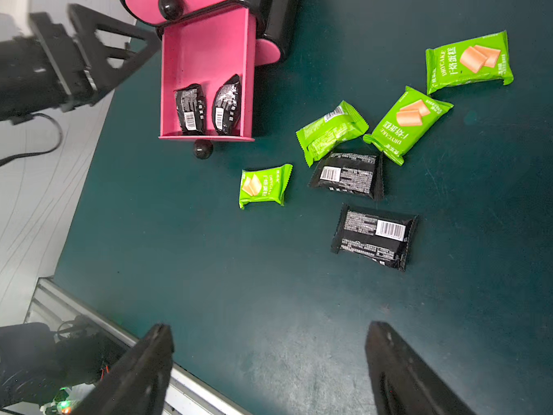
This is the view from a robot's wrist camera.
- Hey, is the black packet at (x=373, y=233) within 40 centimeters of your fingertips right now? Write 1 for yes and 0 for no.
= 1
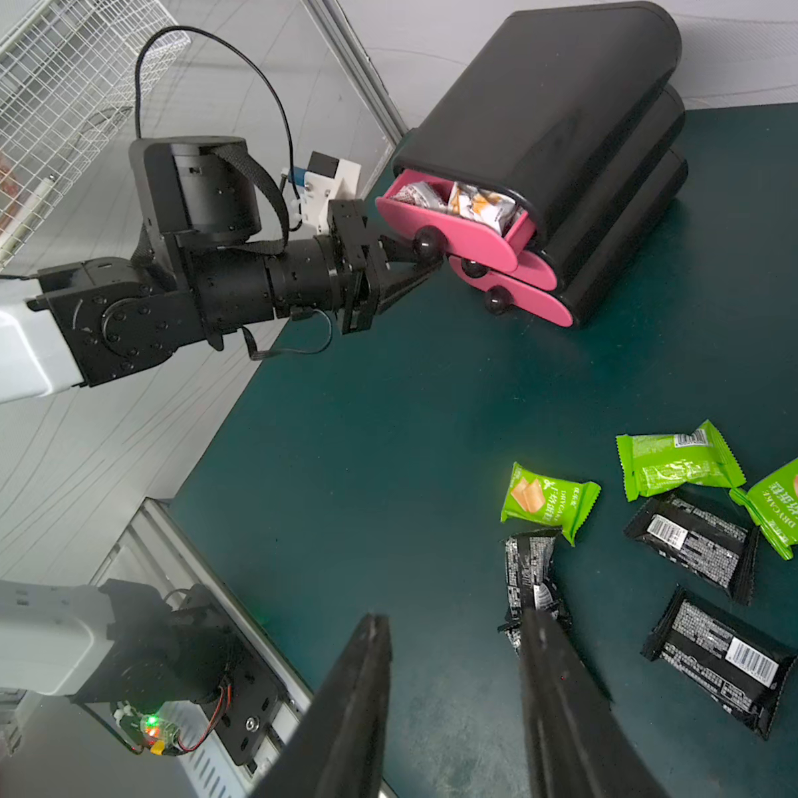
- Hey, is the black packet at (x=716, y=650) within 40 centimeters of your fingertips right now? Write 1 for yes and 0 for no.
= 1
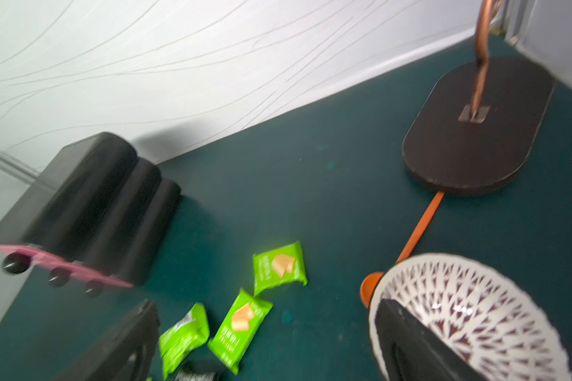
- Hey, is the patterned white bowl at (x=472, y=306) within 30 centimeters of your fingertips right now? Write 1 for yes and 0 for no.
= 1
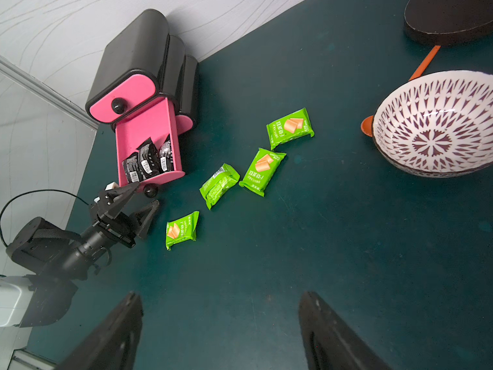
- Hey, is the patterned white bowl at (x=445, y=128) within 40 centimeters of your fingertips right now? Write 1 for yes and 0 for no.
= 1
